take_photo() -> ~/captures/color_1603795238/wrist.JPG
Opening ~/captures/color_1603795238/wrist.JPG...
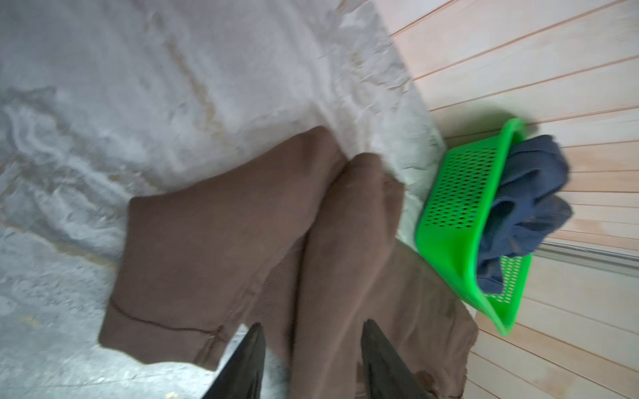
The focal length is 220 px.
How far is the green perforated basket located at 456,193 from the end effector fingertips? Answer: 33.6 cm
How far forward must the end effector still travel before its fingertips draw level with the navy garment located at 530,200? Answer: 19.8 cm
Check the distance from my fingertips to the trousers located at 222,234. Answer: 9.9 cm
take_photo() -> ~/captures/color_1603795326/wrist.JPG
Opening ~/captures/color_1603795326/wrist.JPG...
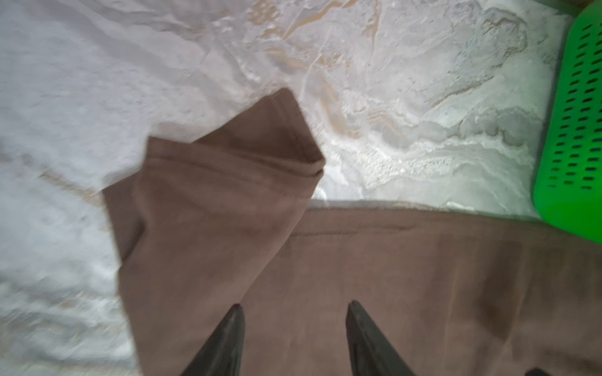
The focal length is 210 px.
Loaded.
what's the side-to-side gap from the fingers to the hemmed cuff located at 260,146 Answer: 2.5 cm left
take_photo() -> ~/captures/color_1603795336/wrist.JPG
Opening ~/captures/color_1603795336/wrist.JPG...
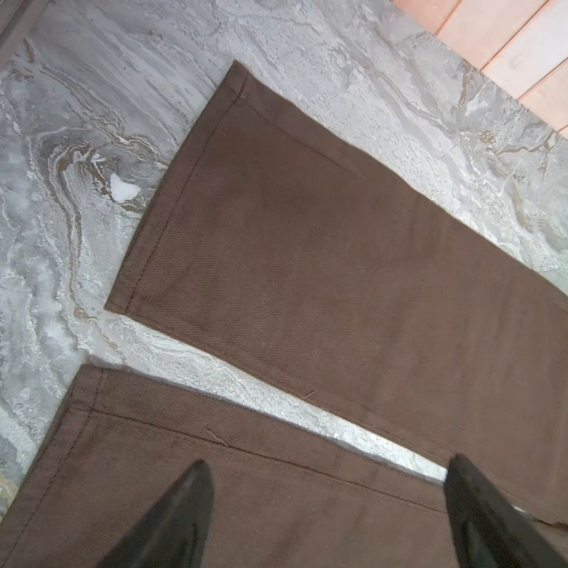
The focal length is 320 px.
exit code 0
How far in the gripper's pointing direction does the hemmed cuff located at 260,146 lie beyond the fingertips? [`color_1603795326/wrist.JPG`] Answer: 10.3 cm
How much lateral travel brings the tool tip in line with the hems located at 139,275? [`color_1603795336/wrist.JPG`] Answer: 13.7 cm left
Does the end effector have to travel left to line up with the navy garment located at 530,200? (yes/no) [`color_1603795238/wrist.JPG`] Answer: No
